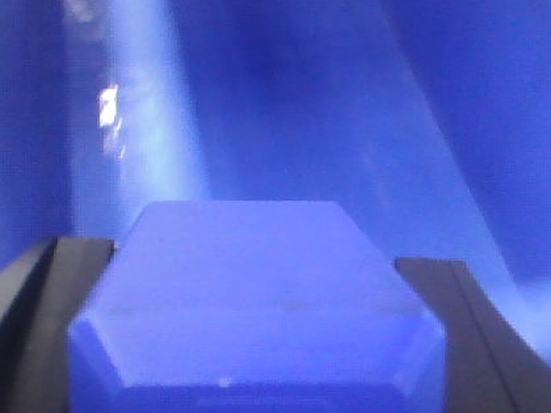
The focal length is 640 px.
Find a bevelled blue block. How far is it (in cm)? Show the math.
Location: (248, 341)
Endpoints: (71, 350), (442, 350)
Apparent size = 442 - 71 = 371 px
True size: about 4.0 cm
Depth = focal length * true size / apparent size = 640 * 4.0 / 371 = 6.9 cm
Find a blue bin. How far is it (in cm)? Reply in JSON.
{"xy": [371, 41], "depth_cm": 57.3}
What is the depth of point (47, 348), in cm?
8.7
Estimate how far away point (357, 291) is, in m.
0.079
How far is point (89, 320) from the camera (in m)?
0.071
